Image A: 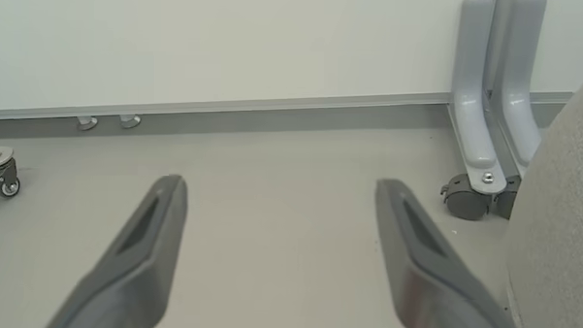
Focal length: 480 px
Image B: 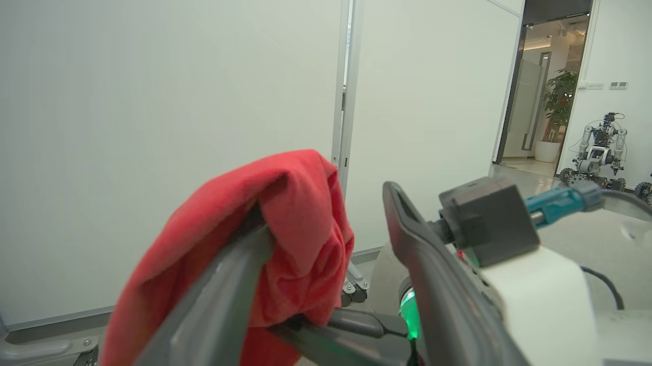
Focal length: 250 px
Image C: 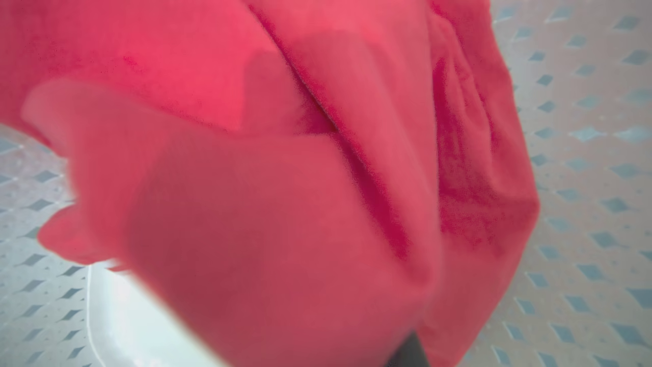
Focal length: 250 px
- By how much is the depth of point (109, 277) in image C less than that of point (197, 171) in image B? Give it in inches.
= 23.4
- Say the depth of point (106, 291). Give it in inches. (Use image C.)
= 4.9
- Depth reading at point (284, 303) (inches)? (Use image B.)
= 4.2
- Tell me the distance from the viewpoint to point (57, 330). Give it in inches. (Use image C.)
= 4.0
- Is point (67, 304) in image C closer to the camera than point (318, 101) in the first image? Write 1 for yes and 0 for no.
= 1
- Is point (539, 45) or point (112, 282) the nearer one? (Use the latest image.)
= point (539, 45)
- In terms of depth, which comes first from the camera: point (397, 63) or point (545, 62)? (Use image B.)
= point (397, 63)
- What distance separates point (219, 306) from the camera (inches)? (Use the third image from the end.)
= 22.8
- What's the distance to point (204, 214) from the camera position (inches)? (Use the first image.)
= 27.5
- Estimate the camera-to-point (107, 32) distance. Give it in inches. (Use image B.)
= 21.7
